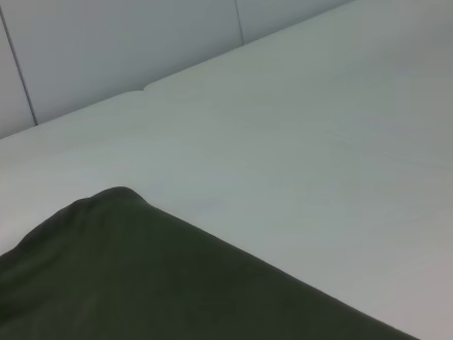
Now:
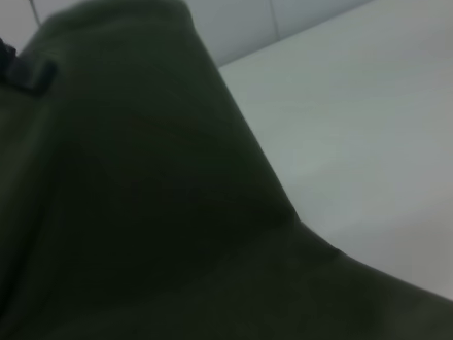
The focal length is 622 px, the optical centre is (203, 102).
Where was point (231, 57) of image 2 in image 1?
[195, 60]
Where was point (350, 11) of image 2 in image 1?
[313, 18]
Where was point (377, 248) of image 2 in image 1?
[313, 264]
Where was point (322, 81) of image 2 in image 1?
[280, 91]
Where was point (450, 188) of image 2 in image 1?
[385, 206]
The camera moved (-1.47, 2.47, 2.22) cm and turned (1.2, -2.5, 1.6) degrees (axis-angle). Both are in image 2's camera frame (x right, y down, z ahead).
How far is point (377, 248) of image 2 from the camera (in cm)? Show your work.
In image 1: (313, 264)
Lens distortion: small
Without the rotation = (313, 264) rotated by (-1.2, 2.5, -1.6) degrees = (347, 276)
Disparity in x = 347 − 377 = -30 px
Pixels from centre = 347 − 203 = 144 px
Depth = (focal length × move right − pixels from centre × move ahead) ÷ disparity = (622 × (-1.47) − 144 × 2.22) ÷ (-30) = (-914.34 − 319.68) ÷ (-30) = -1234.02 ÷ (-30) = 41.1 cm
